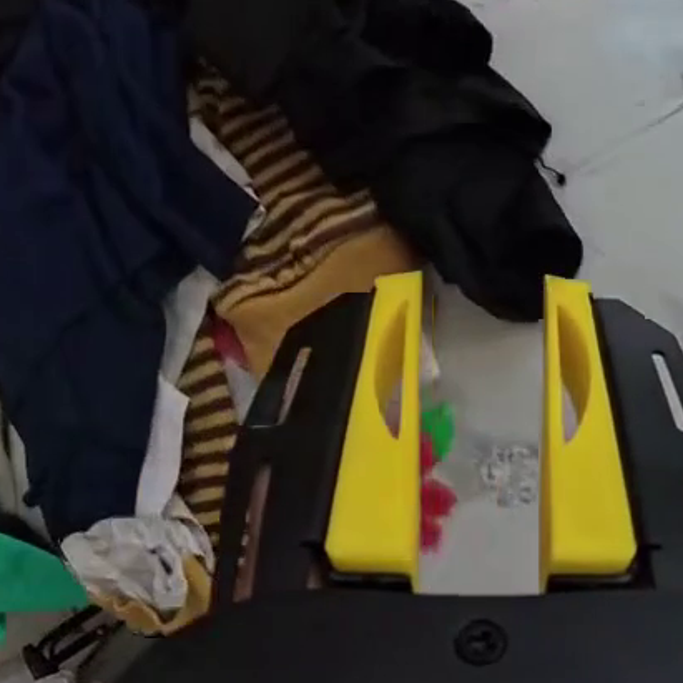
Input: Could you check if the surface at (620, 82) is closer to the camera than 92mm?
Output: No
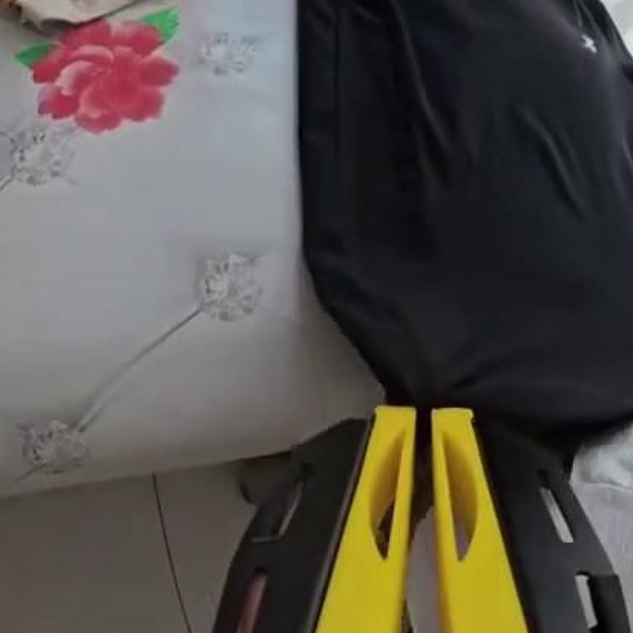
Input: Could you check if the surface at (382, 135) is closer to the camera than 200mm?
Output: No
